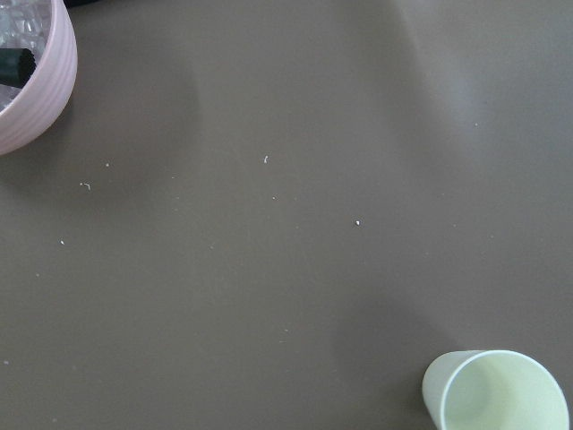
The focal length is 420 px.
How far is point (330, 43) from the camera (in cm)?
39.6
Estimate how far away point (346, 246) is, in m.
0.357
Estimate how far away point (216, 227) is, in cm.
36.7
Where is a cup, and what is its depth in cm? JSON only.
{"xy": [474, 390], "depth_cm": 32.8}
